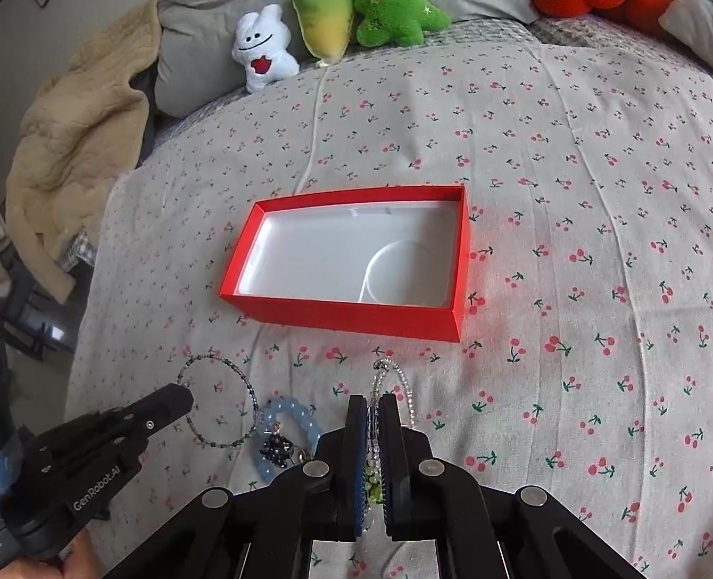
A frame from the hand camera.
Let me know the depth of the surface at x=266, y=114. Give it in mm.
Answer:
Maybe 408 millimetres.
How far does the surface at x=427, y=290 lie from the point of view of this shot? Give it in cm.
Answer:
20.0 centimetres or so.
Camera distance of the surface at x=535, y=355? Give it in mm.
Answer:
It's roughly 184 millimetres from the lens.
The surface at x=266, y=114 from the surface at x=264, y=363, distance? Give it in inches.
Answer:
About 13.8 inches apart.
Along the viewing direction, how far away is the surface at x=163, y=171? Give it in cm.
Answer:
It's 48.6 centimetres away.
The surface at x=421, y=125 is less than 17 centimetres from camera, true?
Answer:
No
